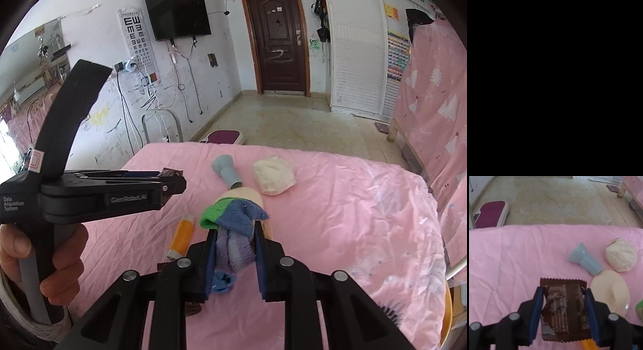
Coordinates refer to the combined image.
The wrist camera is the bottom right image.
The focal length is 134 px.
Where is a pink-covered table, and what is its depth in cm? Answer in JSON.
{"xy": [486, 271], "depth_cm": 17.2}
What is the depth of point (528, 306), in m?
0.09
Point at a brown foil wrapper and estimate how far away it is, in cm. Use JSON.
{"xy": [565, 309], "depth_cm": 10.3}
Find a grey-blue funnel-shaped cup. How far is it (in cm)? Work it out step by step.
Pixel: (584, 259)
Endpoints: (573, 250), (599, 273)
Span in the image = √((599 - 573)² + (273 - 250)²) = 35 px
Real span ≈ 4.8 cm
Distance from the camera = focal length × real span / span in the image = 134 × 4.8 / 35 = 18.4 cm
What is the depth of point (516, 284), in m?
0.17
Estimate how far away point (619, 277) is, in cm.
18.8
